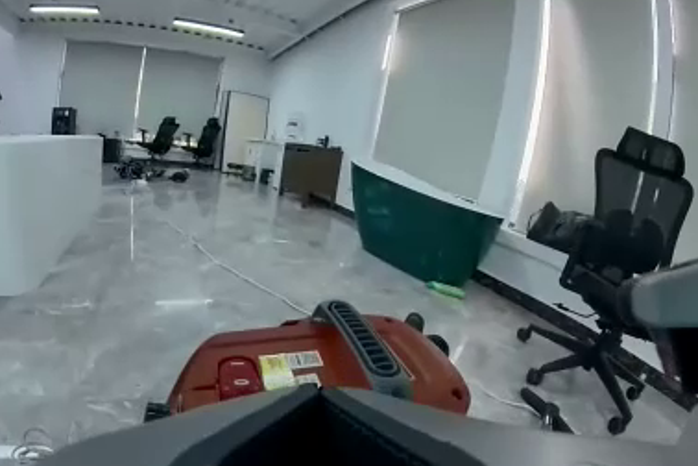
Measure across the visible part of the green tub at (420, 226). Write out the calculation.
Physical span ≈ 96.7 cm
Edge pixels: (355, 201), (482, 257)
Span in the image = √((482 − 355)² + (257 − 201)²) = 139 px
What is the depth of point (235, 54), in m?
5.382
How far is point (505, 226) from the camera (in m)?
1.866
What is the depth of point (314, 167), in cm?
348.3
